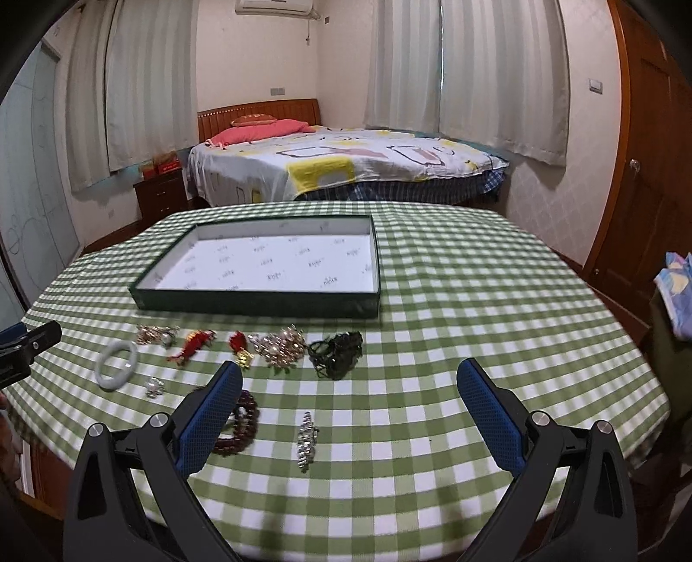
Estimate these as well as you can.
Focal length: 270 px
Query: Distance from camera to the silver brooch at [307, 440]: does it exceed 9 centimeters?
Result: yes
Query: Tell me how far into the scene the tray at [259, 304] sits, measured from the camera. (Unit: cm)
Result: approx. 27.4 centimeters
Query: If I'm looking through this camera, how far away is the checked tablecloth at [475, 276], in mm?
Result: approx. 346 millimeters
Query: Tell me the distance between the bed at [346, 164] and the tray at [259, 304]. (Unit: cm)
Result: approx. 61.8 centimeters
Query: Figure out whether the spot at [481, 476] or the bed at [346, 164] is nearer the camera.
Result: the spot at [481, 476]
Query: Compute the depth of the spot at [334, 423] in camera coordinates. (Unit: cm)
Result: approx. 18.5 centimeters
